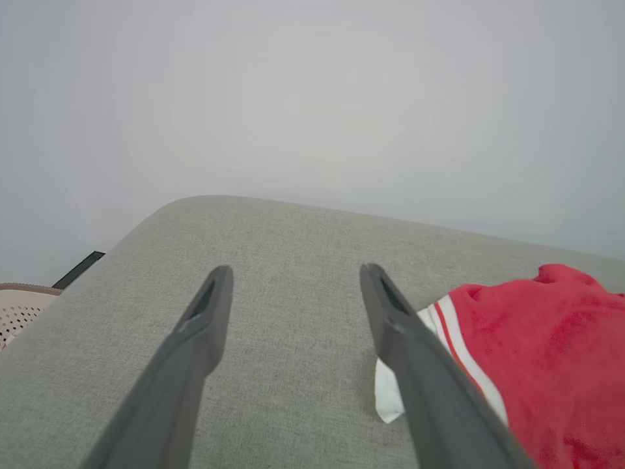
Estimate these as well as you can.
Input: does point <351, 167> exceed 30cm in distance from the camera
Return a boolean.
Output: true
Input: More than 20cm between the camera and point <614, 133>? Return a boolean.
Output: true
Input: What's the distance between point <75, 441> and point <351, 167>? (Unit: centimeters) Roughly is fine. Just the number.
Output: 52
